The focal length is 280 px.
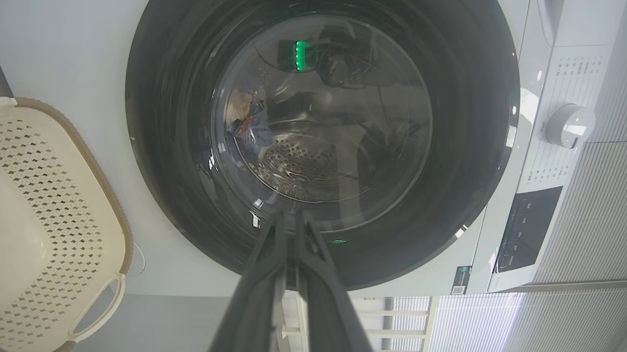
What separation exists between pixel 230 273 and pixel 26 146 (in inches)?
13.78

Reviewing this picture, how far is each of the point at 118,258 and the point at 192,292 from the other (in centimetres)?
14.2

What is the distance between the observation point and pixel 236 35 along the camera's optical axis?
1.091 feet

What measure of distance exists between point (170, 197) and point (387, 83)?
32.7 centimetres

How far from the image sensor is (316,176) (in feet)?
1.361

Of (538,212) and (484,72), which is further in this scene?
(538,212)

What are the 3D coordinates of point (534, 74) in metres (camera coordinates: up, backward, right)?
(0.125, -0.346, 0.272)

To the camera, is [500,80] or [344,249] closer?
[500,80]

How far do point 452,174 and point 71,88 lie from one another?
20.89 inches

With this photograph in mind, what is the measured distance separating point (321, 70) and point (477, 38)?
177 millimetres

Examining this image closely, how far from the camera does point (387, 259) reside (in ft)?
1.370

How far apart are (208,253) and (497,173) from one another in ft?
1.356

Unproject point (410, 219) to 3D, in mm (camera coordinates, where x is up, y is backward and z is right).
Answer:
(-64, -404, 141)

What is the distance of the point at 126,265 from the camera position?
1.390ft

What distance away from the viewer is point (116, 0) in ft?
1.048

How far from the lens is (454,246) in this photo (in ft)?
1.434

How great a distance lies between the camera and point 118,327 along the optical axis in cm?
56.1

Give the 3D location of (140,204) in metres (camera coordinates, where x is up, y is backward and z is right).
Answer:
(-0.046, -0.423, -0.278)

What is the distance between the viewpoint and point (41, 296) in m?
0.369

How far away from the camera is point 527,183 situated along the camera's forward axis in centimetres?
40.3
